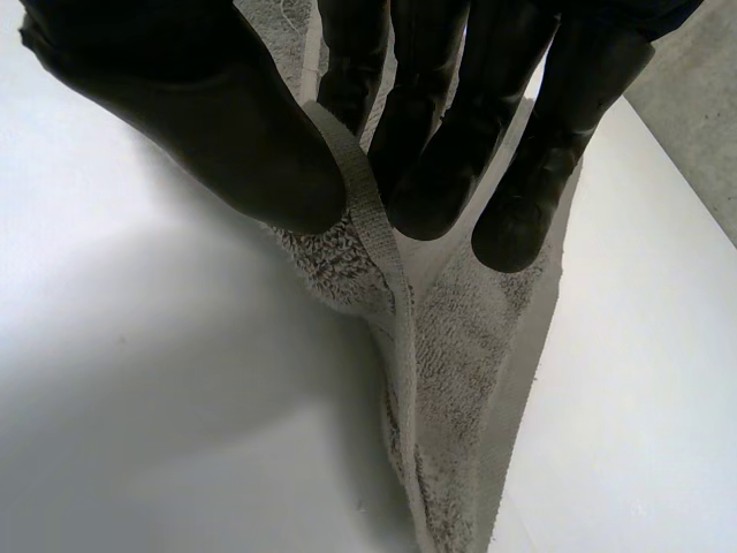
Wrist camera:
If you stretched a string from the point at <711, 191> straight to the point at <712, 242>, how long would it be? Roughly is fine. around 0.09 m
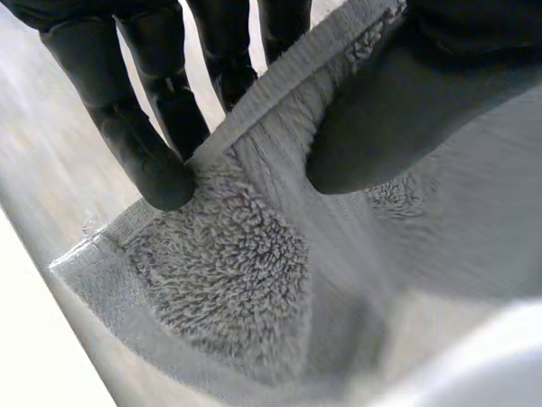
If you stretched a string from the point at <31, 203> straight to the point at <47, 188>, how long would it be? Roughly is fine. around 0.03 m
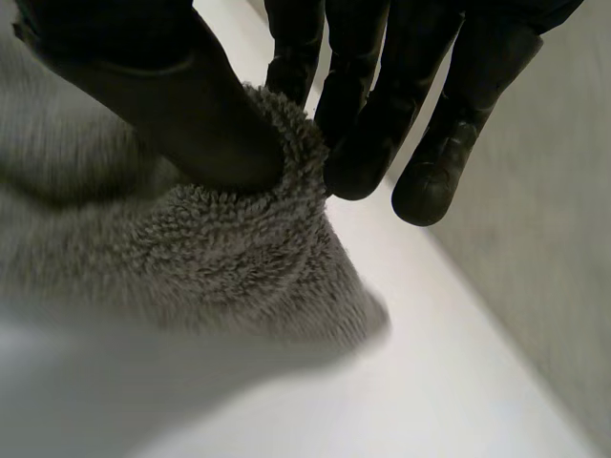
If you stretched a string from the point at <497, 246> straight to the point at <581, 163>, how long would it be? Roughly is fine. around 0.16 m
